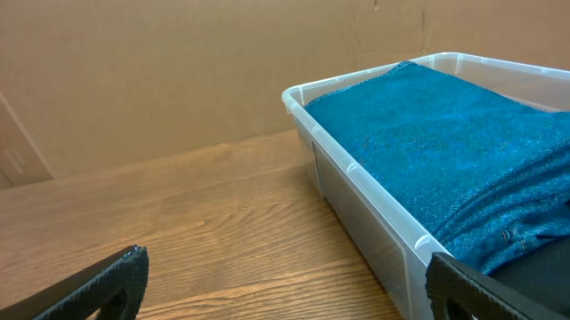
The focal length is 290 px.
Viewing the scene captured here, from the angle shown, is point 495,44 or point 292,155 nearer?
point 292,155

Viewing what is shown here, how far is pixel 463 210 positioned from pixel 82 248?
0.45 metres

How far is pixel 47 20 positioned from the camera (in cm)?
48.1

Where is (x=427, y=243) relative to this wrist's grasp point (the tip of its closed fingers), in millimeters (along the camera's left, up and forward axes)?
(-70, -7, 45)

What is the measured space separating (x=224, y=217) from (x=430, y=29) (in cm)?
54.1

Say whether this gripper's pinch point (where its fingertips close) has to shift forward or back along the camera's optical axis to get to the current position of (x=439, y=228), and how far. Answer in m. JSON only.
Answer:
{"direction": "forward", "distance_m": 0.076}

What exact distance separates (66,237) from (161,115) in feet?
0.89

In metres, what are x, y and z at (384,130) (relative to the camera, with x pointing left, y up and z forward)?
(-0.095, 0.030, 0.281)

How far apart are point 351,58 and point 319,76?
2.91 inches

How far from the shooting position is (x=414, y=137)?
0.26 metres

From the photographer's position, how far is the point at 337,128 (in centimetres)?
30.2

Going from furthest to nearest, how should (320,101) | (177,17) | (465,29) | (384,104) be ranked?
(465,29) → (177,17) → (320,101) → (384,104)

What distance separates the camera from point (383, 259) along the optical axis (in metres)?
0.24

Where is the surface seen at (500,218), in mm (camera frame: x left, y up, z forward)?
(-132, -36, 177)

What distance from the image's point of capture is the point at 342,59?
582 mm

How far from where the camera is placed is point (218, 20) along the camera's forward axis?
1.697 feet

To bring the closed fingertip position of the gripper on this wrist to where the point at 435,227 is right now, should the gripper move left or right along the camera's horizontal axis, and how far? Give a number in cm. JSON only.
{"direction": "right", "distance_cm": 9.0}

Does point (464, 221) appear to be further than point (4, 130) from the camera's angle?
No

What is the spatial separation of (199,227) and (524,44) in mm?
759

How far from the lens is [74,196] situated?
20.66 inches

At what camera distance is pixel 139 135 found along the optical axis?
1.952 feet

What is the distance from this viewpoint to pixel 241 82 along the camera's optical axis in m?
0.57

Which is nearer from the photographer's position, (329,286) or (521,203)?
(521,203)

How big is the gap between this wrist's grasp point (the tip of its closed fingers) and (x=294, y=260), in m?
0.23

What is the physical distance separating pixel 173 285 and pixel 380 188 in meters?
0.25

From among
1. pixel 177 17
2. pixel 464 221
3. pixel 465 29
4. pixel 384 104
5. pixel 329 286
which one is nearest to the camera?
pixel 464 221

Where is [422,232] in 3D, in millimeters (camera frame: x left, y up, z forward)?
(-69, -36, 145)
